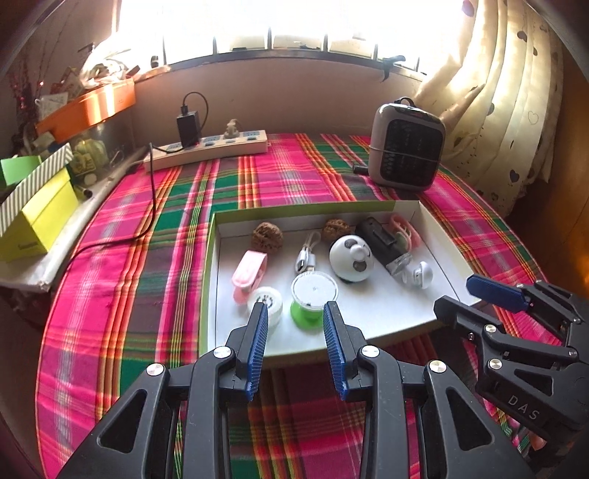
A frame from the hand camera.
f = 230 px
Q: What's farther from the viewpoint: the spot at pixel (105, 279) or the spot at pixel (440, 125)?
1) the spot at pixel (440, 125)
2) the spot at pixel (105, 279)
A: 1
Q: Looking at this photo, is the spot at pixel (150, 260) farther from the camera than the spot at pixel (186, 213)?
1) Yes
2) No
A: 2
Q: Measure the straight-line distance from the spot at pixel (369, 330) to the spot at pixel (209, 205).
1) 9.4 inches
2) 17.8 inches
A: 1
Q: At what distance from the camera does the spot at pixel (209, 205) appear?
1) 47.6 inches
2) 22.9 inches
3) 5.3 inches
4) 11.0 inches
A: 4
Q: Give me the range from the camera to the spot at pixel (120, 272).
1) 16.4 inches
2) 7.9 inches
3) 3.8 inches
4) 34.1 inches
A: 2
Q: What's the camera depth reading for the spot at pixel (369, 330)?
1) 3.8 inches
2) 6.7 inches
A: 2
